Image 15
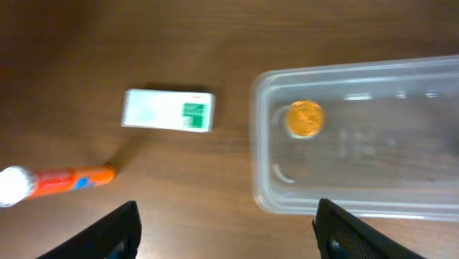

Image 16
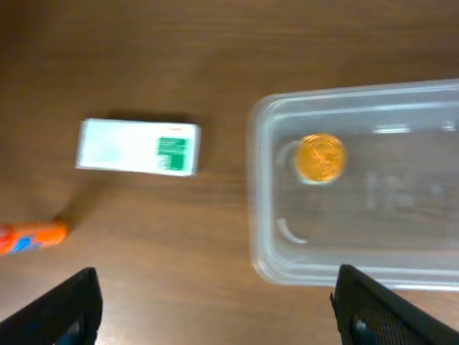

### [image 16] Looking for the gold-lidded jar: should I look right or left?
right

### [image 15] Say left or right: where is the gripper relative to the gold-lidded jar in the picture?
left

